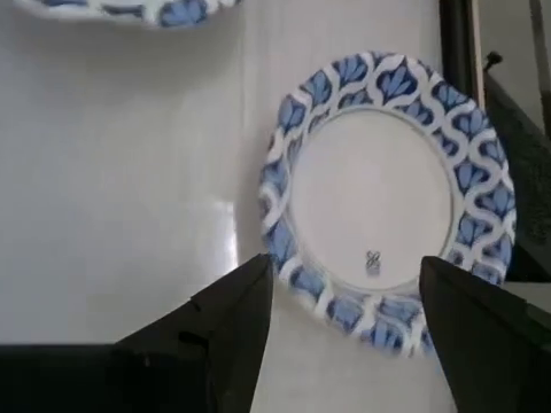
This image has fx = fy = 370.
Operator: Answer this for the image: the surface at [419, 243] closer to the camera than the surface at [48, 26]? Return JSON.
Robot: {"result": false}
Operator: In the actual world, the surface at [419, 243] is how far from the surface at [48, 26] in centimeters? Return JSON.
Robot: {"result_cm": 27.1}
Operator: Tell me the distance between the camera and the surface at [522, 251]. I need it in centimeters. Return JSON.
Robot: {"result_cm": 69.4}
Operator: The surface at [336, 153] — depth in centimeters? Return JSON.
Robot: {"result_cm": 25.8}
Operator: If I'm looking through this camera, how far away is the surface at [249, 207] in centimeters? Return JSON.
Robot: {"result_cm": 23.7}
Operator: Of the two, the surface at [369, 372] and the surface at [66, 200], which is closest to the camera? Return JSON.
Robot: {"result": "surface at [66, 200]"}
